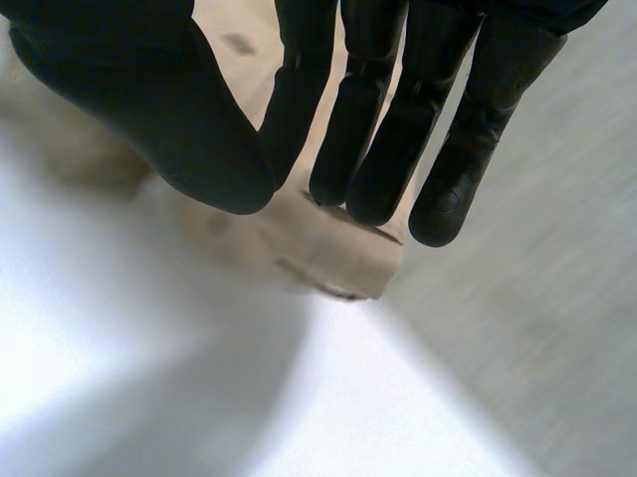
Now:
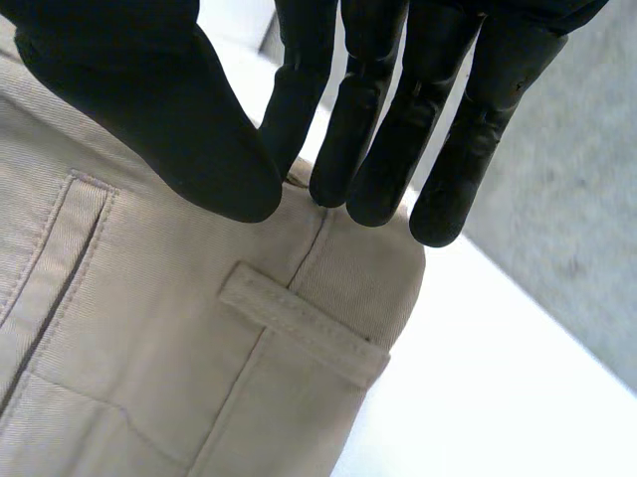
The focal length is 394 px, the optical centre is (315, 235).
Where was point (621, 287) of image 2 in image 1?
[428, 298]
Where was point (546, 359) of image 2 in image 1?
[362, 362]
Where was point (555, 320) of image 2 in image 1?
[378, 328]
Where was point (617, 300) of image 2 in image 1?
[424, 309]
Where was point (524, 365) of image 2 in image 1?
[339, 367]
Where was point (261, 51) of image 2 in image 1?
hidden
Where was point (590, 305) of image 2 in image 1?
[405, 314]
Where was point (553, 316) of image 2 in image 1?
[376, 324]
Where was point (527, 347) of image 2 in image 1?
[345, 351]
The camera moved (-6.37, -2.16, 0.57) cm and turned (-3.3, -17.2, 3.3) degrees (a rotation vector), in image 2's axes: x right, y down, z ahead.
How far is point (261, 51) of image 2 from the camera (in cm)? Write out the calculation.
In image 1: hidden, so can't triangulate
Estimated depth ≈ 91.4 cm
